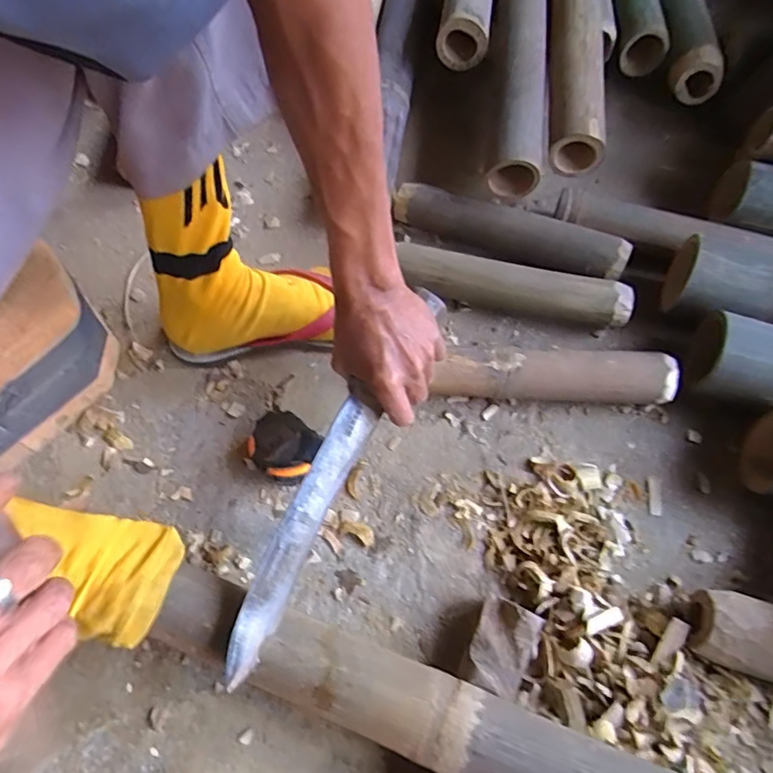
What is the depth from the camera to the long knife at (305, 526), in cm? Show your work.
Opposite edges: (364, 401), (224, 685)
Physical size parallel to the image plane ≈ 24.4 cm
Size in the image = √((364 − 224)² + (685 − 401)²) = 317 px
Focal length ≈ 530 px
Depth = focal length × physical size / size in the image = 530 × 24.4 / 317 = 40.8 cm
